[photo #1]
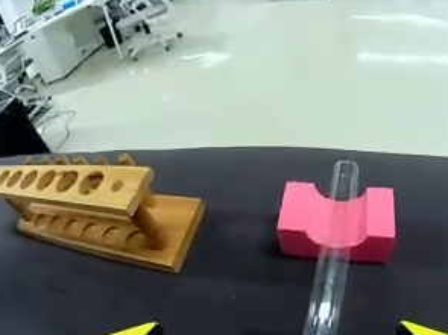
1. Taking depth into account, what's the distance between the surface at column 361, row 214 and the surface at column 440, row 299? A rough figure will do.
The surface at column 361, row 214 and the surface at column 440, row 299 are 3 inches apart.
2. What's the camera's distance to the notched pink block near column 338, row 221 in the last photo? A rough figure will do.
The depth of the notched pink block near column 338, row 221 in the last photo is 8 inches.
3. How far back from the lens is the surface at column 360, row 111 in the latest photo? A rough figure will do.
The camera is separated from the surface at column 360, row 111 in the latest photo by 64 inches.
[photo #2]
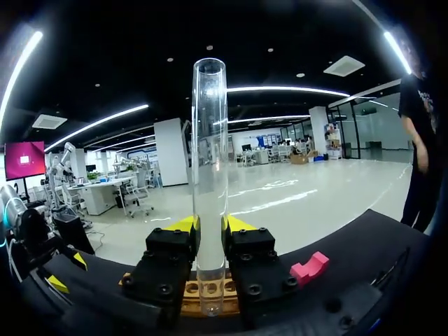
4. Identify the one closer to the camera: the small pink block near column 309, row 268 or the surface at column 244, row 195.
Of the surface at column 244, row 195 and the small pink block near column 309, row 268, the one nearer the lens is the small pink block near column 309, row 268.
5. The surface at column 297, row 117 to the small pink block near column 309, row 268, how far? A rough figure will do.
A straight line from the surface at column 297, row 117 to the small pink block near column 309, row 268 would be 270 inches long.
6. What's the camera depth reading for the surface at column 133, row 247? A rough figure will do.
The distance between the lens and the surface at column 133, row 247 is 59 inches.
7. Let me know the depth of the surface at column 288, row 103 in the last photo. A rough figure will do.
The estimated depth of the surface at column 288, row 103 in the last photo from the camera is 197 inches.
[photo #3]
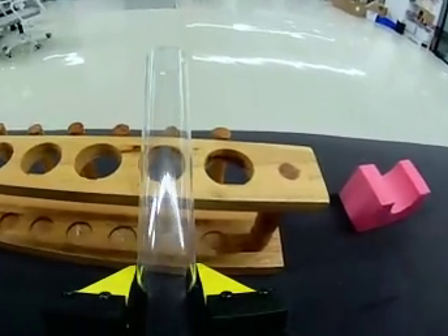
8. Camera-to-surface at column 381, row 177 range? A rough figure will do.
The surface at column 381, row 177 is at a depth of 8 inches.
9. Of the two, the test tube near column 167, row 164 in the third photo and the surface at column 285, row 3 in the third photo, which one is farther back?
When the test tube near column 167, row 164 in the third photo and the surface at column 285, row 3 in the third photo are compared by camera distance, the farther is the surface at column 285, row 3 in the third photo.
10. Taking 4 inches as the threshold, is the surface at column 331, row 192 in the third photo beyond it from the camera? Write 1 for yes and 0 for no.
1
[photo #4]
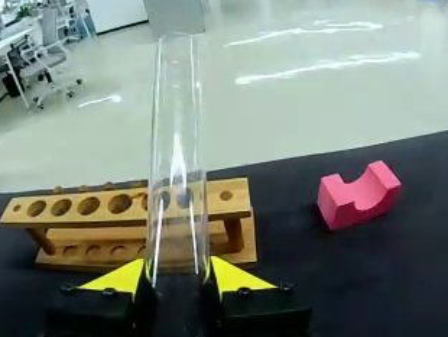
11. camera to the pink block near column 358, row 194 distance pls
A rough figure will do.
In this image, the depth of the pink block near column 358, row 194 is roughly 12 inches.
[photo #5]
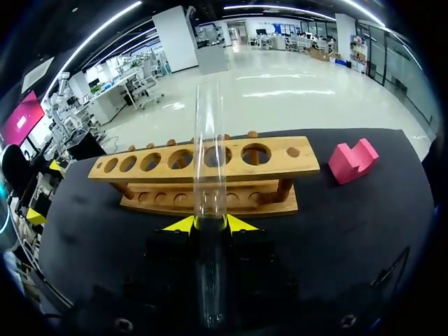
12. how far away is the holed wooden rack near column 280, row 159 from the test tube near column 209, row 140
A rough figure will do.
A straight line from the test tube near column 209, row 140 to the holed wooden rack near column 280, row 159 would be 2 inches long.
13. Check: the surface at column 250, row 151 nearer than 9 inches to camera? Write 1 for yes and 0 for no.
1
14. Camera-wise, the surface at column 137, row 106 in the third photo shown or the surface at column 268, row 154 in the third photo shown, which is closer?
For the surface at column 137, row 106 in the third photo shown versus the surface at column 268, row 154 in the third photo shown, closer to the camera is the surface at column 268, row 154 in the third photo shown.
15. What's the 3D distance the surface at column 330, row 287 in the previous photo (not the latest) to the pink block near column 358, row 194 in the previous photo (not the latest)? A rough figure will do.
Taking depth into account, the surface at column 330, row 287 in the previous photo (not the latest) and the pink block near column 358, row 194 in the previous photo (not the latest) are 4 inches apart.
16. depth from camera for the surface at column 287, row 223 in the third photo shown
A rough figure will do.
The scene depth at the surface at column 287, row 223 in the third photo shown is 8 inches.
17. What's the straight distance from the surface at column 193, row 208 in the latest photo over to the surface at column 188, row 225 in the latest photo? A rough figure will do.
A string stretched from the surface at column 193, row 208 in the latest photo to the surface at column 188, row 225 in the latest photo would measure 3 inches.
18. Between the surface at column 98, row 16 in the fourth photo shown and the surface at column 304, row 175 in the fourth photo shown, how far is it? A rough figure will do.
In the real scene, the surface at column 304, row 175 in the fourth photo shown and the surface at column 98, row 16 in the fourth photo shown are separated by 201 inches, point to point.
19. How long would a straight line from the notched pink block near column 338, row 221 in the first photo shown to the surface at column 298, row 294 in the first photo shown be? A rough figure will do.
A straight line from the notched pink block near column 338, row 221 in the first photo shown to the surface at column 298, row 294 in the first photo shown would be 2 inches long.
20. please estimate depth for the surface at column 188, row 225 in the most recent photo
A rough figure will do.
The range from the camera to the surface at column 188, row 225 in the most recent photo is 4 inches.
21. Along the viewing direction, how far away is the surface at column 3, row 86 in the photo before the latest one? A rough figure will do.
Looking through the camera, the surface at column 3, row 86 in the photo before the latest one is about 125 inches away.
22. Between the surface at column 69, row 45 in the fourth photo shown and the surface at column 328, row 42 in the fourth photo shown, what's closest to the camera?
Between the surface at column 69, row 45 in the fourth photo shown and the surface at column 328, row 42 in the fourth photo shown, the one closer to the camera is the surface at column 328, row 42 in the fourth photo shown.
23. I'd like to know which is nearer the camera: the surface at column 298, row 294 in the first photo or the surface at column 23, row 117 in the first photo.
In the comparison between the surface at column 298, row 294 in the first photo and the surface at column 23, row 117 in the first photo, the closer to the camera is the surface at column 298, row 294 in the first photo.
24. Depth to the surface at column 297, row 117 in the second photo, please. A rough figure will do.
The z-distance from the camera to the surface at column 297, row 117 in the second photo is 222 inches.
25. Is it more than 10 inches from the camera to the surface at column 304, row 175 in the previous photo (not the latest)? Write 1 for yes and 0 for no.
1
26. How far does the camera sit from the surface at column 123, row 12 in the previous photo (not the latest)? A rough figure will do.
The picture puts the surface at column 123, row 12 in the previous photo (not the latest) at a depth of 170 inches.
